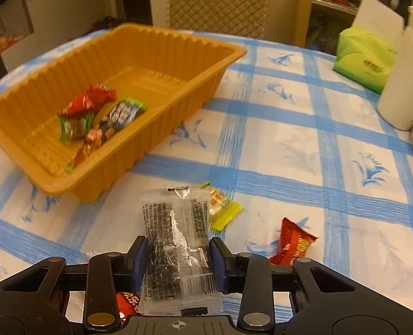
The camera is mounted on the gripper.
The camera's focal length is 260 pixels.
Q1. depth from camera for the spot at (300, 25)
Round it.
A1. It's roughly 87 centimeters from the lens.

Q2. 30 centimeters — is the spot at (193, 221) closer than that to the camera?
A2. yes

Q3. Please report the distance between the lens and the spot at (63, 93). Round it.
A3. Its depth is about 31 centimeters.

